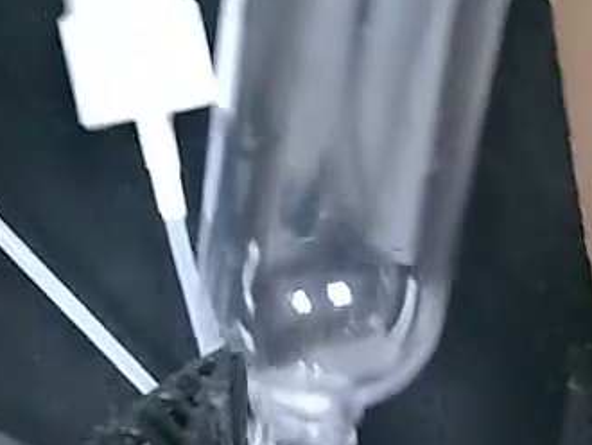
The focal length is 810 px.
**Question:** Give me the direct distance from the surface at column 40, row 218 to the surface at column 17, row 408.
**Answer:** Between the surface at column 40, row 218 and the surface at column 17, row 408, the distance is 0.040 metres.

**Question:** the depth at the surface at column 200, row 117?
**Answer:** The range from the camera to the surface at column 200, row 117 is 0.151 metres.

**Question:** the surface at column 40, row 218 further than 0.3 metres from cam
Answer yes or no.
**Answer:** No.

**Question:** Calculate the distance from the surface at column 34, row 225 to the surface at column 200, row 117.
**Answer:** Measured point to point, the surface at column 34, row 225 and the surface at column 200, row 117 are 0.038 metres apart.

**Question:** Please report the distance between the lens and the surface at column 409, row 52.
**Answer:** The surface at column 409, row 52 appears at a camera distance of 0.144 metres.

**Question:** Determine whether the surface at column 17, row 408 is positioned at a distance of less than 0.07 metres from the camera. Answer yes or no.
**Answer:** No.

